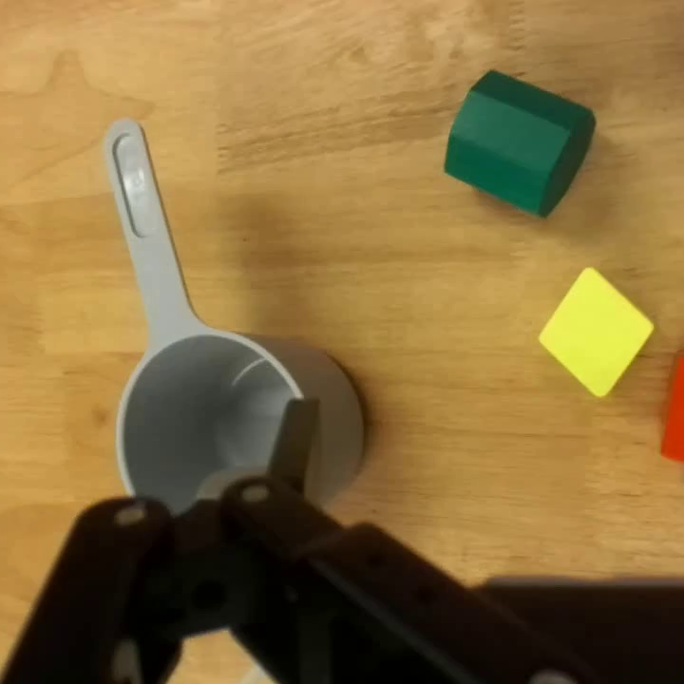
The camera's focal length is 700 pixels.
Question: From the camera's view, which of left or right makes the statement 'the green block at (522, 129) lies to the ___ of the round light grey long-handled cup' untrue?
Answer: left

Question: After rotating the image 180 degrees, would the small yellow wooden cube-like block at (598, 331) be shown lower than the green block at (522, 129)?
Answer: no

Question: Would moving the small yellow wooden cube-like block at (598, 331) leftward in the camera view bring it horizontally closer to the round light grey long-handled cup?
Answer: yes

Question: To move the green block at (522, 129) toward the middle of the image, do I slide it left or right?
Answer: left

